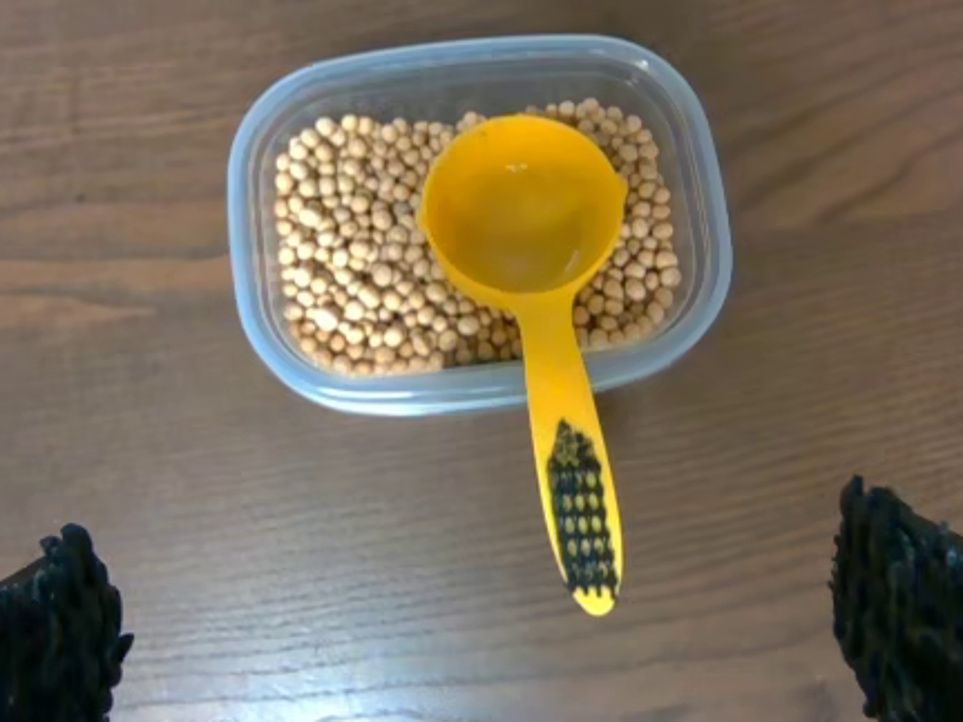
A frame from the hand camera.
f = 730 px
is the small yellow plastic scoop more right than the gripper fingers
Reply YES or NO. YES
How big a vertical shift, in the end effector's frame, aims the gripper at the small yellow plastic scoop? up: 0.005 meters
Is the small yellow plastic scoop still farther away than 0.07 meters along the line the tool tip is pointing? Reply YES or NO. YES
